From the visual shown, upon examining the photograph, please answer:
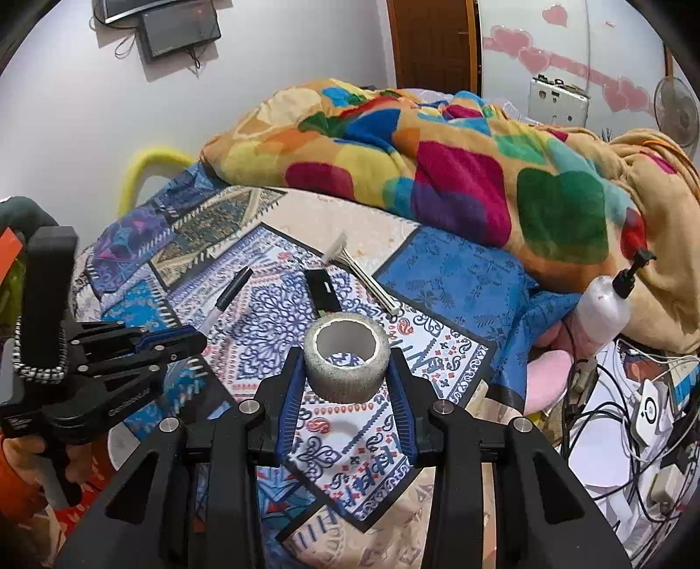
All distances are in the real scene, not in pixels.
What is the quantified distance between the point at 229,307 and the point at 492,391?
270 millimetres

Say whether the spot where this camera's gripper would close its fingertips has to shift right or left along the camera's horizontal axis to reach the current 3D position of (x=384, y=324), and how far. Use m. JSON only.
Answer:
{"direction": "right", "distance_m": 0.036}

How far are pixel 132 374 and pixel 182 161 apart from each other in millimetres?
1285

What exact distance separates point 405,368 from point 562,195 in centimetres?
33.6

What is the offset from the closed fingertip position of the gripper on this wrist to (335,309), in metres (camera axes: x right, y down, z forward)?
(-0.007, -0.019, 0.115)

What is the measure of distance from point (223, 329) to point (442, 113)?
0.80 meters

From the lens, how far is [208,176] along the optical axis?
0.66m

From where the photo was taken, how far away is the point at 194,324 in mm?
264

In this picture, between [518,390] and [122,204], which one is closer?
[518,390]

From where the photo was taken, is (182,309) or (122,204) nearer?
(182,309)

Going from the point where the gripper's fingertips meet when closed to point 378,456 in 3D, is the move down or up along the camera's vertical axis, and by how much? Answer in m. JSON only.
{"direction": "down", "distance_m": 0.079}

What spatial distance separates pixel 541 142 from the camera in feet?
0.93

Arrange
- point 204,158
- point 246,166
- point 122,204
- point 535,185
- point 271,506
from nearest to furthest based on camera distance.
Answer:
point 271,506 < point 535,185 < point 246,166 < point 204,158 < point 122,204

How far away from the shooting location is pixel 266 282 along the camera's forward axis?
0.942ft

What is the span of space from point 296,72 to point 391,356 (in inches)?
76.69

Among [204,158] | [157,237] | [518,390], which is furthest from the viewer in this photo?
[204,158]

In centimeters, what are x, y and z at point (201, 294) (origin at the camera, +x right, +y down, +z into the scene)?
(-16.8, 0.5, 29.4)

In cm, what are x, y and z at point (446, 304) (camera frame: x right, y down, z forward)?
(9.5, 1.3, 23.2)

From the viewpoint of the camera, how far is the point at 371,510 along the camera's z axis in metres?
0.14

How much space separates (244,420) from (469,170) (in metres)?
0.38

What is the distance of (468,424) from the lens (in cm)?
6.6

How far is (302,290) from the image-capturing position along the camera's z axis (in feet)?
0.89

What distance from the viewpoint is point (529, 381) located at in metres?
0.23

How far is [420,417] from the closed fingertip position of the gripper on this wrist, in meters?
0.06

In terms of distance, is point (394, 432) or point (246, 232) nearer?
point (394, 432)

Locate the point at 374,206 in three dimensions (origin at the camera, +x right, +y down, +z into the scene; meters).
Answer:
(0.050, -0.130, 0.402)

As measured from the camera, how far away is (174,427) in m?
0.06
